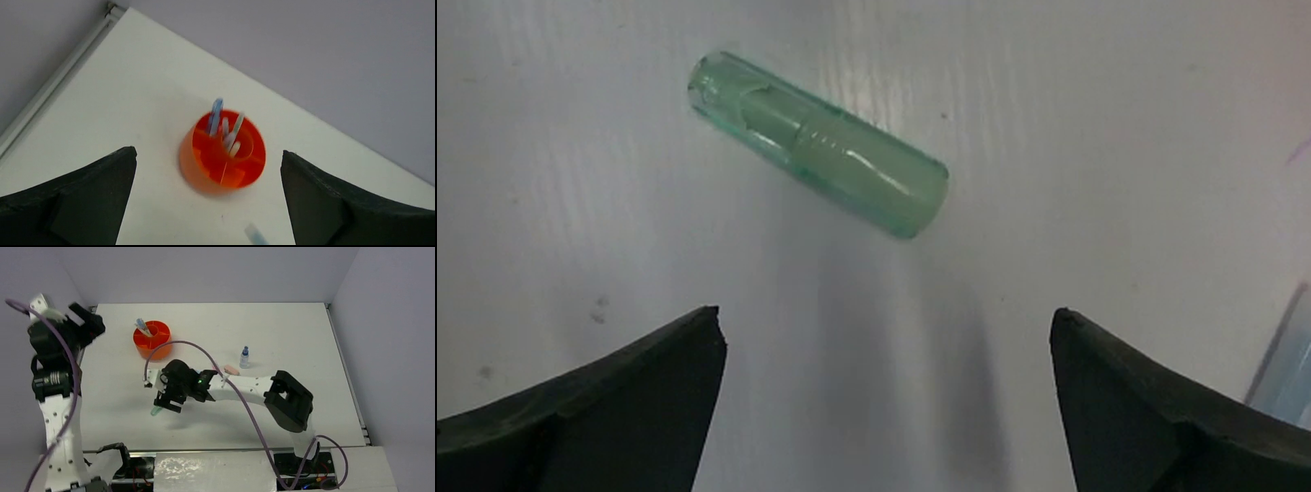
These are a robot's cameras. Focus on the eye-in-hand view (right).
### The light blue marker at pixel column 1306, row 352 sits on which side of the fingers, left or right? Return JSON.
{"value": "right"}

